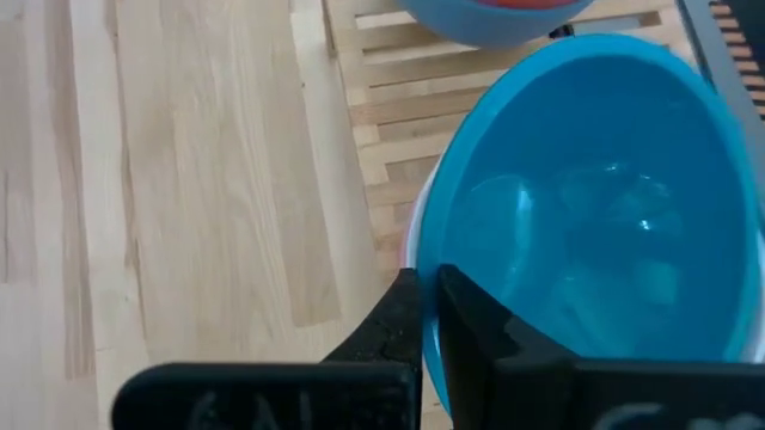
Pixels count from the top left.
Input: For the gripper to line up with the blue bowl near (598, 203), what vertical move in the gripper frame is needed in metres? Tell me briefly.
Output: 0.002 meters up relative to the gripper axis.
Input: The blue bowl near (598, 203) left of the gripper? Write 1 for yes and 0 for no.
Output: 0
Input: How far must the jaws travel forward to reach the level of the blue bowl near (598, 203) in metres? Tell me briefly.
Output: 0.065 meters along the approach axis.
